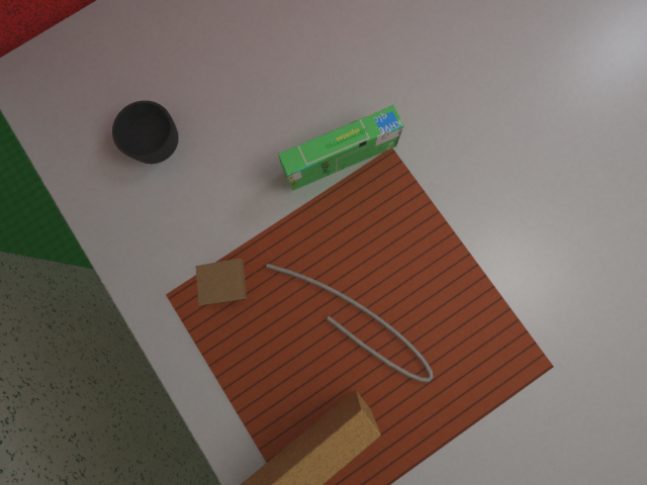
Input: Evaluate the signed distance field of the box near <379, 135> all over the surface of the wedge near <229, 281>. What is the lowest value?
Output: approximately 96 mm
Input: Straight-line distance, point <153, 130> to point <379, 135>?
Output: approximately 266 mm
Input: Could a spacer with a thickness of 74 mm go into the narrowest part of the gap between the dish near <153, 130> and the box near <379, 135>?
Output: yes
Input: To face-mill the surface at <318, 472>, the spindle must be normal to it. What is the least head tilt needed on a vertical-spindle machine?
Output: approximately 0 deg
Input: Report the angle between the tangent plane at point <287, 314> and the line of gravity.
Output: approximately 90 deg
